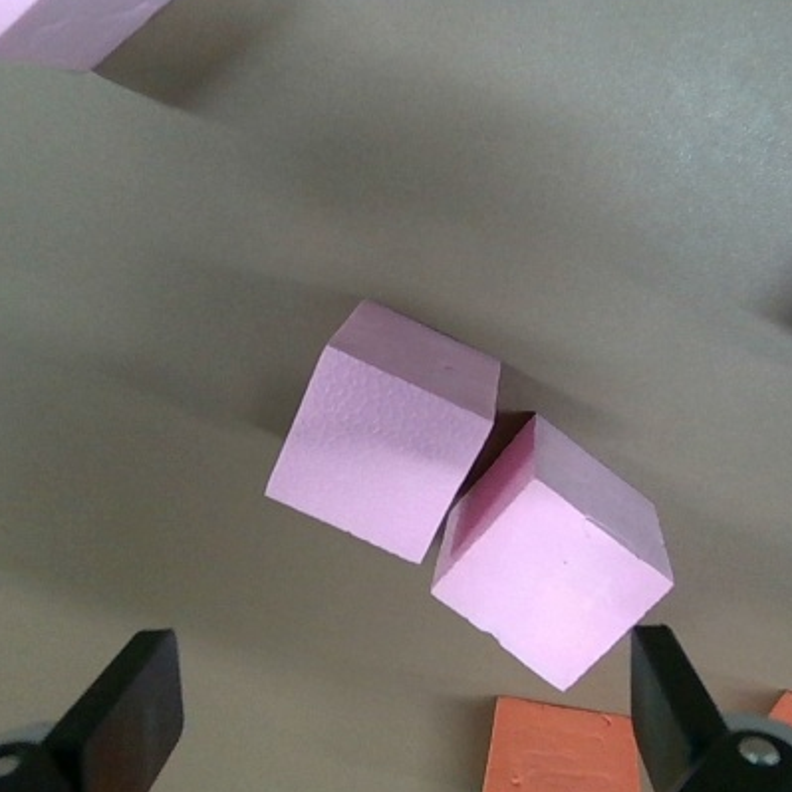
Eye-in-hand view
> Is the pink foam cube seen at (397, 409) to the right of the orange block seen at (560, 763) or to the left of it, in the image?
left
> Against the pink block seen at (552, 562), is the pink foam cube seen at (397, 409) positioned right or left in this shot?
left
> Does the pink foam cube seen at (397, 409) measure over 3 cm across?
yes
